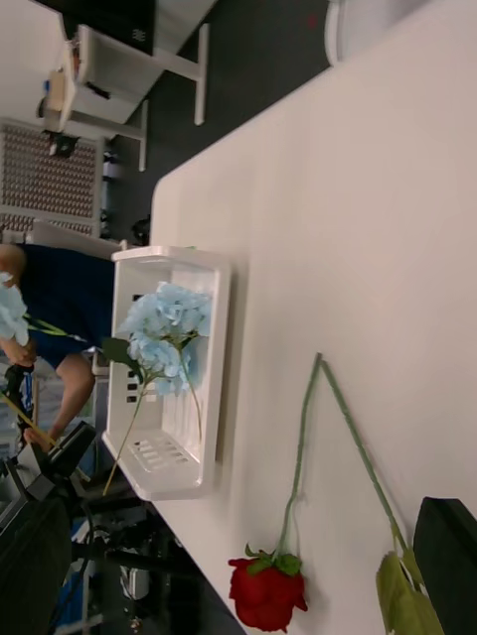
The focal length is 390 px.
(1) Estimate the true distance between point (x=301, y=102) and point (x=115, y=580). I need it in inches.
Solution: I get 162.8 inches.
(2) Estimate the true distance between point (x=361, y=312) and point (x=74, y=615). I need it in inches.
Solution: I get 195.7 inches.
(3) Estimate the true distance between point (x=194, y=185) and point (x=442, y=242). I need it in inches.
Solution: I get 20.0 inches.
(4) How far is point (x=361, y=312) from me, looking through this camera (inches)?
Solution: 15.0 inches from the camera.
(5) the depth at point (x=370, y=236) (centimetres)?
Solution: Point (x=370, y=236) sits about 37.4 centimetres away.
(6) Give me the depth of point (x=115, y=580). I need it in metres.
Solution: About 3.462 metres from the camera.
